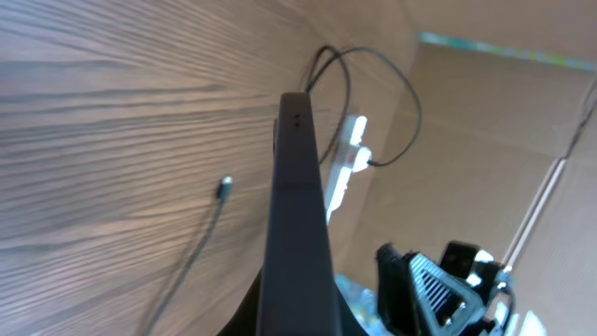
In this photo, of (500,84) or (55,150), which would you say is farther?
(500,84)

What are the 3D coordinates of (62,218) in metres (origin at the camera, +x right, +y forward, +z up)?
(-0.165, 0.210, -0.035)

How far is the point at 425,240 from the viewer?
96.0 centimetres

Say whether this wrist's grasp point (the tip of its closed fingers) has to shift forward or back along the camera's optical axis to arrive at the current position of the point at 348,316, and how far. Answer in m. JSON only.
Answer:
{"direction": "back", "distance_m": 0.034}

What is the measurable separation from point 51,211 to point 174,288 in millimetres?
177

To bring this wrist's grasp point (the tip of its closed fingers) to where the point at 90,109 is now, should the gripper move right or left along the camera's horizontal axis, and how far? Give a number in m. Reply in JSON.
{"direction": "left", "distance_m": 0.138}

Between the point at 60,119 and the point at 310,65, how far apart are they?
0.998 feet

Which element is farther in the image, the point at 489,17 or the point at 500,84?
the point at 500,84

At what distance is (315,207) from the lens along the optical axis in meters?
0.08

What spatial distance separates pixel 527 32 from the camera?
2.161 feet

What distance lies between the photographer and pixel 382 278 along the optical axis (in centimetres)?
30.5

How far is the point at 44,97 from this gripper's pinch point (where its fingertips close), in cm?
18.7

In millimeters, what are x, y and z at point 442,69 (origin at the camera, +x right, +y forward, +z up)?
(426, 893, 295)

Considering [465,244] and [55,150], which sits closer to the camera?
[55,150]

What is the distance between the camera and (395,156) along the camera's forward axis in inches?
38.65

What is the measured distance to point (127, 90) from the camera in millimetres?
217

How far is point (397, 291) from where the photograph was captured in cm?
30.1

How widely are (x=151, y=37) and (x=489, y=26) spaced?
74.4 centimetres

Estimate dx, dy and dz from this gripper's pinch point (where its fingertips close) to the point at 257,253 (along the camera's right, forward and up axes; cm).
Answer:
(-6.5, 38.9, -10.1)

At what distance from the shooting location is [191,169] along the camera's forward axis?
0.976ft

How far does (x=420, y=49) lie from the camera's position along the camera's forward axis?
0.92 m

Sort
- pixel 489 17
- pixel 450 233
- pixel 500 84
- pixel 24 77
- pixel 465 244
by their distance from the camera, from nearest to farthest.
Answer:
pixel 24 77, pixel 465 244, pixel 489 17, pixel 500 84, pixel 450 233

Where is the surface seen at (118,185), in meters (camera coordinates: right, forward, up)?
(-0.142, 0.237, -0.013)

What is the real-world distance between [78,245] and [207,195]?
127 millimetres

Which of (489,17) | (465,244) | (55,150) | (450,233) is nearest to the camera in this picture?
(55,150)

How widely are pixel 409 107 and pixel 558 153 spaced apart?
40.0 cm

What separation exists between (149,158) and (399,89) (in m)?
0.80
